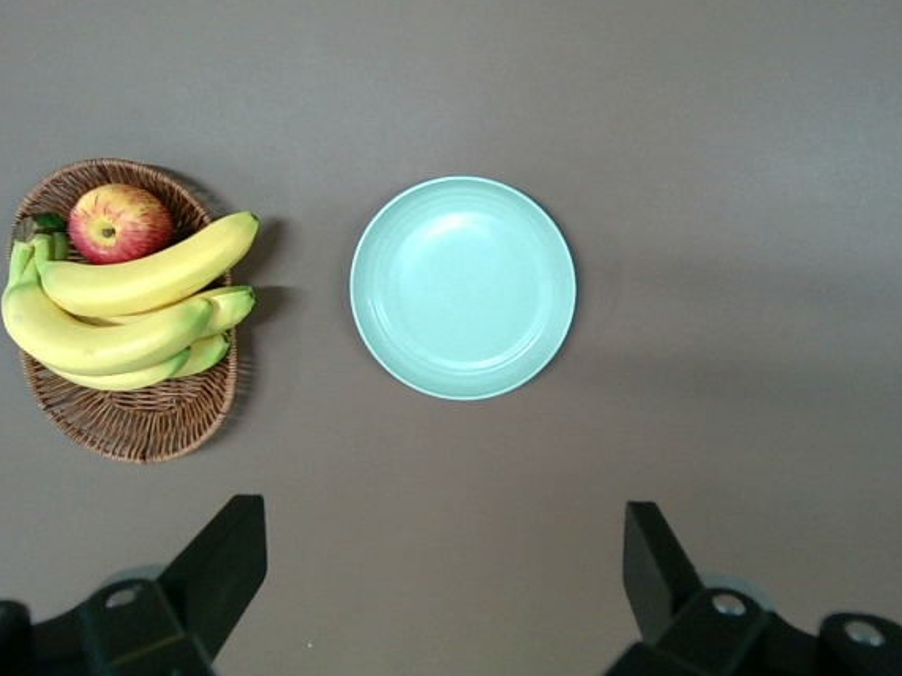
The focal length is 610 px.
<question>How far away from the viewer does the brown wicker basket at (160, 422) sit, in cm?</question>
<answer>58.9 cm</answer>
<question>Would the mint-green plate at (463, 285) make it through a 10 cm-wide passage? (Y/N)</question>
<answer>N</answer>
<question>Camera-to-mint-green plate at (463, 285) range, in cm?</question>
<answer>55.8 cm</answer>
